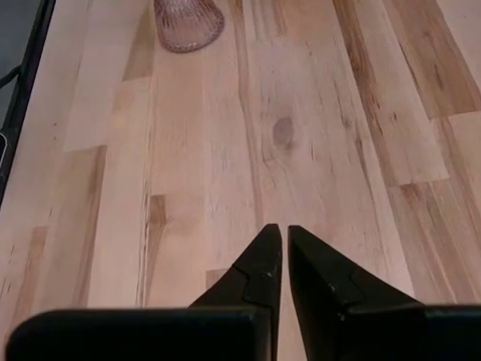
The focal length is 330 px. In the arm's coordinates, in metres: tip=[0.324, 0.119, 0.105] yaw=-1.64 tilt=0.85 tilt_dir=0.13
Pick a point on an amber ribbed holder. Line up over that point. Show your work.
Amber ribbed holder: pixel (189, 19)
Spot straight below the gripper: (316, 290)
Error right in the picture ≈ -0.095 m
Error up in the picture ≈ 0.240 m
Picture right, in the arm's axes = (cos(yaw), sin(yaw)) = (cos(-1.64), sin(-1.64)) = (-0.069, -0.998)
Picture up, in the arm's axes = (-sin(yaw), cos(yaw)) = (0.998, -0.069)
Move = error right × picture right + error up × picture up = -0.095 × (-0.069, -0.998) + 0.240 × (0.998, -0.069) = (0.246, 0.078) m
New position = tip + move = (0.324, 0.119) + (0.246, 0.078) = (0.570, 0.197) m
Distance to move = √(0.246² + 0.078²) = 0.258 m
Lined up to begin with (within 0.02 m)? 0.258 ≥ 0.02, so no
